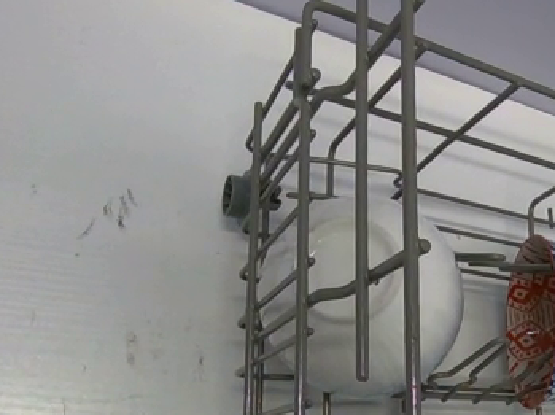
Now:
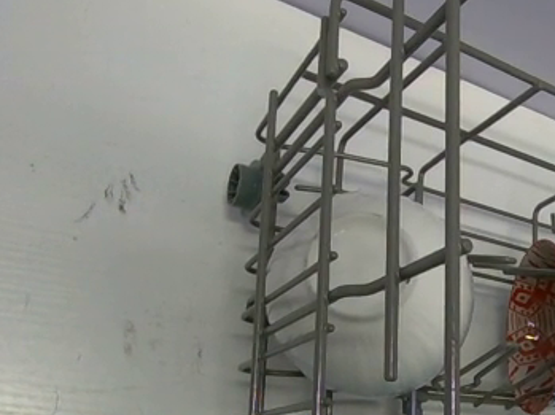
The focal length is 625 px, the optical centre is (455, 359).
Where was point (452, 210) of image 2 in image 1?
[410, 212]
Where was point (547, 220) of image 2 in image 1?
[544, 215]
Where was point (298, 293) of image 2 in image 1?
[286, 298]
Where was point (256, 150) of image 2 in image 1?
[247, 160]
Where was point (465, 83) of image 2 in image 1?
[456, 83]
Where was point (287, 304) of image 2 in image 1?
[277, 309]
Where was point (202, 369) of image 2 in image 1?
[203, 376]
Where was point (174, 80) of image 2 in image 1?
[167, 96]
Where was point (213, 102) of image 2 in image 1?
[206, 116]
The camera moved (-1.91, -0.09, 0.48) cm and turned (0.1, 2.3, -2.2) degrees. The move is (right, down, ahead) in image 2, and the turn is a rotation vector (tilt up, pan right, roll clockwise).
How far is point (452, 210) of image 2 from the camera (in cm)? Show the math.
In image 1: (410, 212)
Lens distortion: small
With the camera's turn undone = (410, 212) rotated by (-0.1, -2.3, 2.2) degrees = (390, 211)
Disparity in x = 390 − 452 = -62 px
Pixels from centre = 390 − 455 = -65 px
Depth = (focal length × move right − pixels from centre × move ahead) ÷ disparity = (625 × (-1.91) − (-65) × 0.48) ÷ (-62) = (-1193.75 − (-31.2)) ÷ (-62) = -1162.55 ÷ (-62) = 18.8 cm
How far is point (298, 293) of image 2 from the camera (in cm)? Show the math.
In image 1: (286, 298)
Lens distortion: small
With the camera's turn undone = (286, 298) rotated by (-0.1, -2.3, 2.2) degrees = (261, 291)
Disparity in x = 261 − 298 = -37 px
Pixels from centre = 261 − 455 = -194 px
Depth = (focal length × move right − pixels from centre × move ahead) ÷ disparity = (625 × (-1.91) − (-194) × 0.48) ÷ (-37) = (-1193.75 − (-93.12)) ÷ (-37) = -1100.63 ÷ (-37) = 29.7 cm
